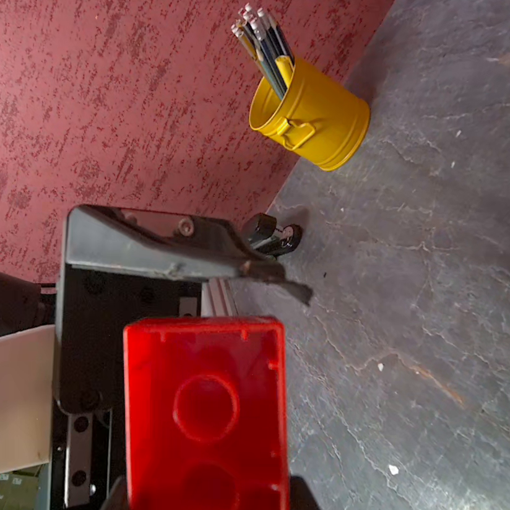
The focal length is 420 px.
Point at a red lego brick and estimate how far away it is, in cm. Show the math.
Location: (205, 372)
Edges: (128, 485), (287, 481)
Size in the image = sqrt((287 - 128)**2 + (485 - 481)**2) = 159 px
Physical size ~ 3.0 cm
Distance = focal length * physical size / size in the image = 420 * 3.0 / 159 = 7.9 cm
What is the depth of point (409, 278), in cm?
37.8
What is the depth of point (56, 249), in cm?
72.5
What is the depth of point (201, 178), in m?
0.691
